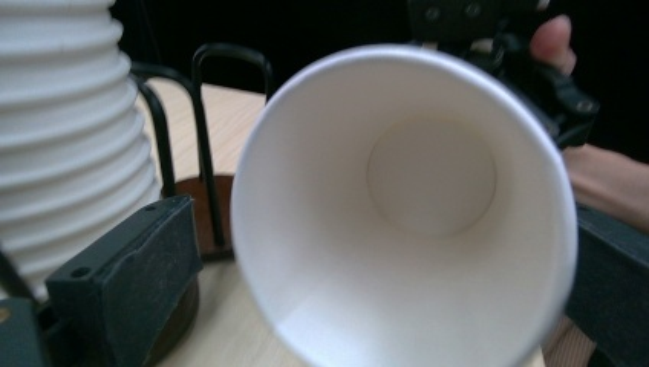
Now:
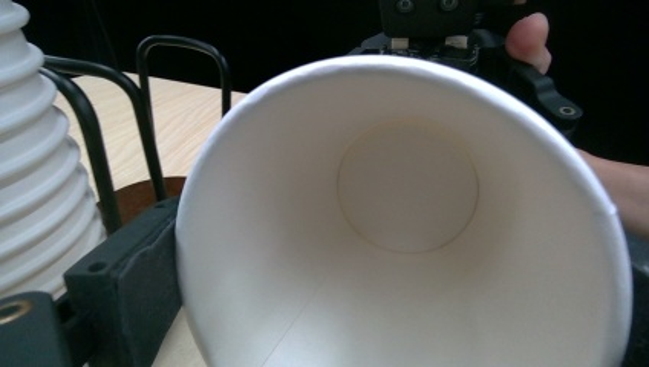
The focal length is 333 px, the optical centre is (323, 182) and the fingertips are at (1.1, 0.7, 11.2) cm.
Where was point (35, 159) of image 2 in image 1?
[117, 150]
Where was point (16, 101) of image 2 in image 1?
[108, 100]
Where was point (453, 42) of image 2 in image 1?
[479, 44]
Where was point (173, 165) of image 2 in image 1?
[221, 162]
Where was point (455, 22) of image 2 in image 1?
[480, 24]
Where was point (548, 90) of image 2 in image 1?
[567, 87]
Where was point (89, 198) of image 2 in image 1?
[156, 184]
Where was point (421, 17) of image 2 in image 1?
[448, 22]
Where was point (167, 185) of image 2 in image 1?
[217, 182]
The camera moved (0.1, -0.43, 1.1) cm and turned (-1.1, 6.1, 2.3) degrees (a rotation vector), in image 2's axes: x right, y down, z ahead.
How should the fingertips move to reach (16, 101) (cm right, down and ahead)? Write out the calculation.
Match in image 1: (108, 100)
Lens distortion: small
Without the rotation = (108, 100) rotated by (1.1, -6.1, -2.3) degrees = (49, 96)
Shift in x = 49 - 16 = 33 px
Pixels from centre = 49 - 323 = -274 px
Depth = (focal length × move right - pixels from centre × move ahead) / shift = (333 × 0.1 - (-274) × 1.1) / 33 = (33.3 - (-301.4)) / 33 = 334.7 / 33 = 10.1 cm
Right of the camera = (x - centre x) × depth / focal length = (16 - 323) × 10.1 / 333 = -9.3 cm
Down from the camera = (y - centre y) × depth / focal length = (101 - 182) × 10.1 / 333 = -2.5 cm
Offset = (right, down, depth) - fingertips = (-9.3, -2.5, 10.1) - (1.1, 0.7, 11.2) = (-10.4, -3.2, -1.1) cm
Between the fingers? no
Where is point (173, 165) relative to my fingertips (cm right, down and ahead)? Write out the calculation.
Match in image 1: (221, 162)
Lens distortion: small
Without the rotation = (221, 162) rotated by (1.1, -6.1, -2.3) degrees = (180, 160)
Shift in x = 180 - 173 = 7 px, too small to triangulate
Depth ≈ 32.6 cm
Right of the camera = (x - centre x) × depth / focal length = (173 - 323) × 32.6 / 333 = -14.7 cm
Down from the camera = (y - centre y) × depth / focal length = (165 - 182) × 32.6 / 333 = -1.7 cm
Offset = (right, down, depth) - fingertips = (-14.7, -1.7, 32.6) - (1.1, 0.7, 11.2) = (-15.8, -2.4, 21.4) cm
Between the fingers? no
